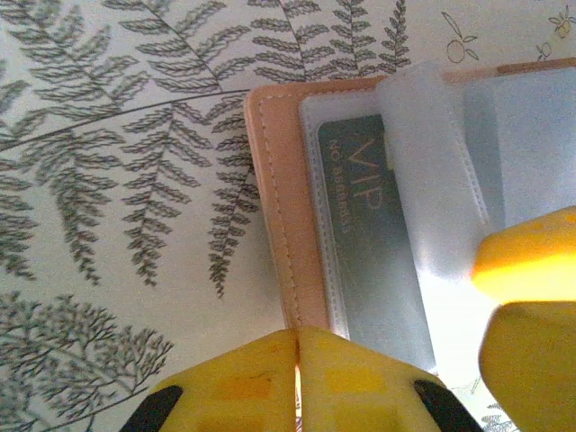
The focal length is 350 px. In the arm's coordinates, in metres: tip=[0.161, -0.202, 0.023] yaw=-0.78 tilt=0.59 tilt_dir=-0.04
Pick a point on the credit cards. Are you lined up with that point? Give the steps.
Credit cards: at (369, 234)
Going straight down, the gripper lands at: (281, 331)
Offset right in the picture ≈ 0.019 m
Offset up in the picture ≈ 0.029 m
Picture right, in the arm's axes = (cos(yaw), sin(yaw)) = (cos(-0.78), sin(-0.78)) = (0.711, -0.703)
Picture up, in the arm's axes = (-sin(yaw), cos(yaw)) = (0.703, 0.711)
Move = offset right × picture right + offset up × picture up = 0.019 × (0.711, -0.703) + 0.029 × (0.703, 0.711) = (0.034, 0.007) m
Target = tip + move = (0.161, -0.202) + (0.034, 0.007) = (0.195, -0.195) m
Distance to move = √(0.034² + 0.007²) = 0.035 m
Lined up (within 0.02 m)? 0.035 ≥ 0.02, so no
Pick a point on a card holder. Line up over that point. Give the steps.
Card holder: at (275, 208)
Going straight down, the gripper lands at: (281, 331)
Offset right in the picture ≈ -0.006 m
Offset up in the picture ≈ 0.036 m
Picture right, in the arm's axes = (cos(yaw), sin(yaw)) = (cos(-0.78), sin(-0.78)) = (0.711, -0.703)
Picture up, in the arm's axes = (-sin(yaw), cos(yaw)) = (0.703, 0.711)
Move = offset right × picture right + offset up × picture up = -0.006 × (0.711, -0.703) + 0.036 × (0.703, 0.711) = (0.021, 0.030) m
Target = tip + move = (0.161, -0.202) + (0.021, 0.030) = (0.182, -0.172) m
Distance to move = √(0.021² + 0.030²) = 0.037 m
Lined up before the move (within 0.02 m)? 0.037 ≥ 0.02, so no
